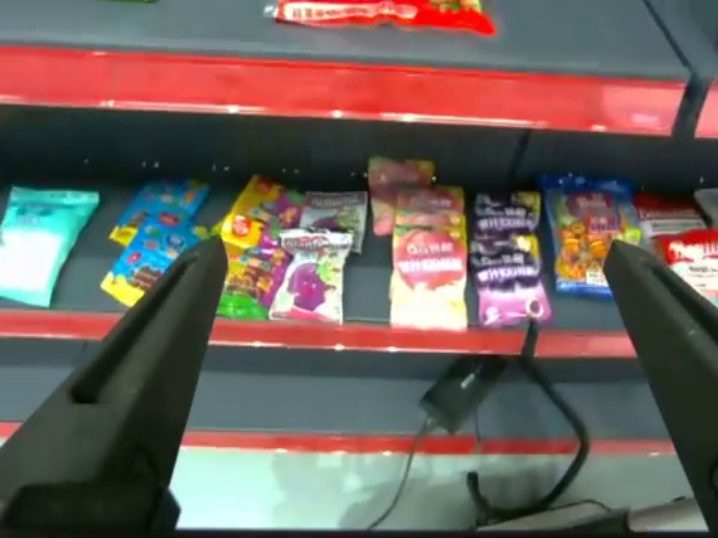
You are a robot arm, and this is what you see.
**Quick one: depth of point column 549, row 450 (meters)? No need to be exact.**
Its depth is about 1.02 meters.

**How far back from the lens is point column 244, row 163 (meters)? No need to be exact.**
It's roughly 0.86 meters from the lens.

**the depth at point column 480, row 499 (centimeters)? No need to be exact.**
It's about 98 centimeters away.

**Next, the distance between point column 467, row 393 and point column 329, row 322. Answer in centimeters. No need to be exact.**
roughly 44 centimeters

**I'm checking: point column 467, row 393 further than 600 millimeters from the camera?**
Yes.

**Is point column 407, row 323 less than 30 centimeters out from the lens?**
No.

